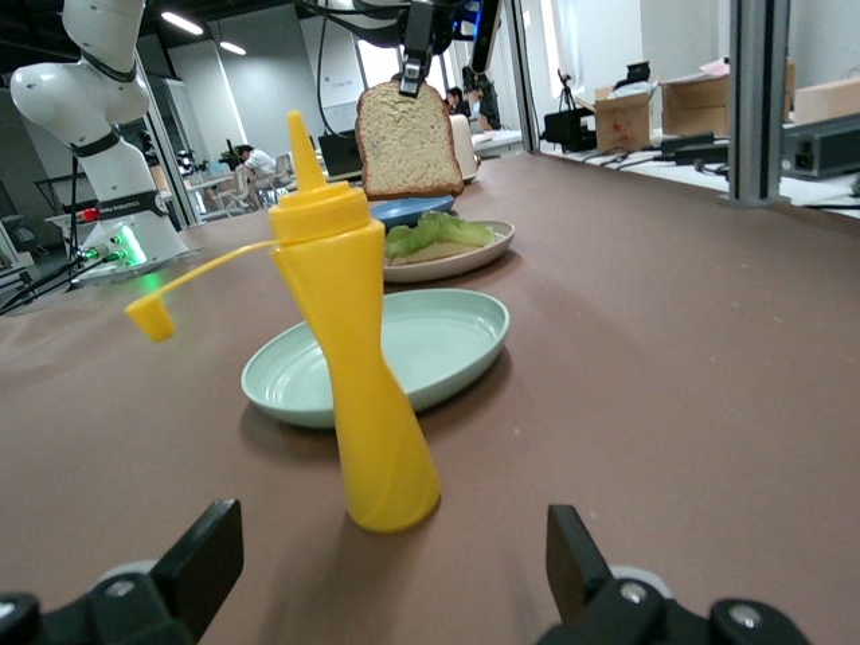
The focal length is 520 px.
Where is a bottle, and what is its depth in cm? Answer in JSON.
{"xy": [327, 247], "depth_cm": 18.5}
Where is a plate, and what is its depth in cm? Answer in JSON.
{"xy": [461, 323], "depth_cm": 42.1}
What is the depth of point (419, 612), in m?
0.191
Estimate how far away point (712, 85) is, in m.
1.295
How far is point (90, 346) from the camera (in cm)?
62.3
